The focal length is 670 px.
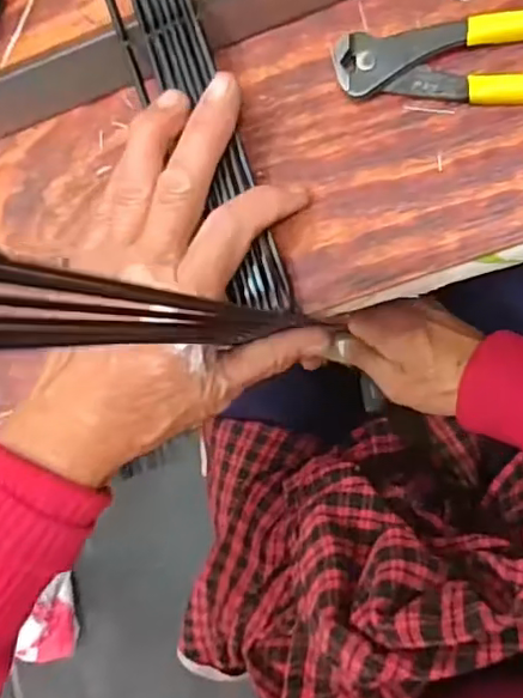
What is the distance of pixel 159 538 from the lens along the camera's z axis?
1.210 meters

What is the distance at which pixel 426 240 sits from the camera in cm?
30.7

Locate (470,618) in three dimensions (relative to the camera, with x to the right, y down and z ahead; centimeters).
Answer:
(10.2, 12.9, 32.7)

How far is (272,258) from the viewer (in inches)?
12.61

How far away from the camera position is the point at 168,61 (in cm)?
32.0

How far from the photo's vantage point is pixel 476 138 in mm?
298

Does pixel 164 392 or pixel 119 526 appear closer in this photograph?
pixel 164 392

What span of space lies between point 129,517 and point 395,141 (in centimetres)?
101.4

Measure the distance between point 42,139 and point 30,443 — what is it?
15.8 centimetres

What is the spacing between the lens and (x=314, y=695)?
0.415 meters

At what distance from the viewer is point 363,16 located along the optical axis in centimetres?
31.0

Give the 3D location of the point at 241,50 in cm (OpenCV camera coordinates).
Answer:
(-1.0, -14.8, 32.7)

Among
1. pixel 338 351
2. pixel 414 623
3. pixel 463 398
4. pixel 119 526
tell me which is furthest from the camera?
pixel 119 526

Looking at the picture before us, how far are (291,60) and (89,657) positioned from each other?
1.149 metres

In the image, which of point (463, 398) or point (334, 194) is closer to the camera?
point (334, 194)

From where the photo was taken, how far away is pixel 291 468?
521mm

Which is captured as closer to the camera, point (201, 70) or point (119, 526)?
point (201, 70)

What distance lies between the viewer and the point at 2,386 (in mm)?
369

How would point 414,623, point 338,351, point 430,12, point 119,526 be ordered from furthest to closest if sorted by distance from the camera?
point 119,526 → point 338,351 → point 414,623 → point 430,12

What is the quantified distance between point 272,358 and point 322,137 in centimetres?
11.1

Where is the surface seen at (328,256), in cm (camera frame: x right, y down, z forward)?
(3.3, -4.5, 32.0)

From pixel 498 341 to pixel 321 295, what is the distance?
5.62 inches
